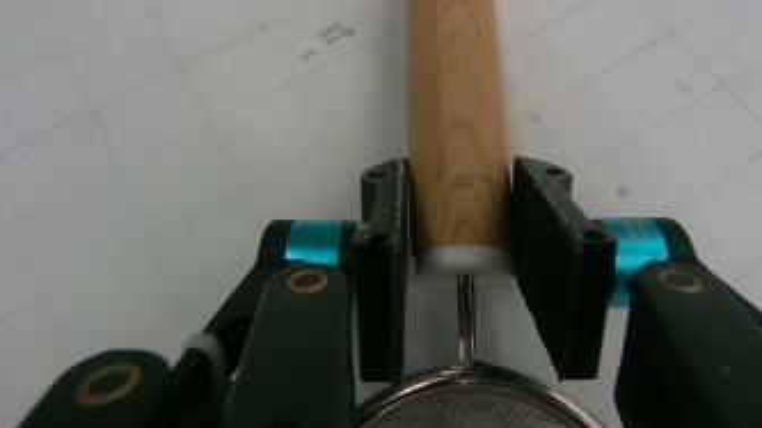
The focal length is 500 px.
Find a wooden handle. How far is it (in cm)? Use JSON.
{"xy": [458, 138], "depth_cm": 9.4}
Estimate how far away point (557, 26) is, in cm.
13.4
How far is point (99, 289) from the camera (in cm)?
10.9
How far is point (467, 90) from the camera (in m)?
0.097
